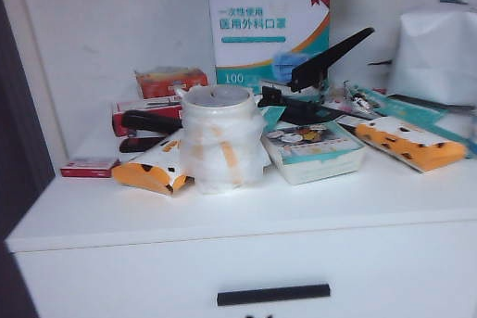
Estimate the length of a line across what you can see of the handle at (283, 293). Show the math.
Real size ~ 14.9 cm
Opposite edges: (216, 299), (330, 289)
Size in the image = sqrt((330 - 216)**2 + (299 - 289)**2) = 114 px
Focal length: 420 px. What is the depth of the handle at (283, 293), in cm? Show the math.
Depth = focal length * real size / size in the image = 420 * 14.9 / 114 = 54.9 cm
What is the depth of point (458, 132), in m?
0.714
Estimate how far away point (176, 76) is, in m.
0.866
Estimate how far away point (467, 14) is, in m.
0.723
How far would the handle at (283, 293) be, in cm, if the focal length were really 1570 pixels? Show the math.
Depth = focal length * real size / size in the image = 1570 * 14.9 / 114 = 205.2 cm
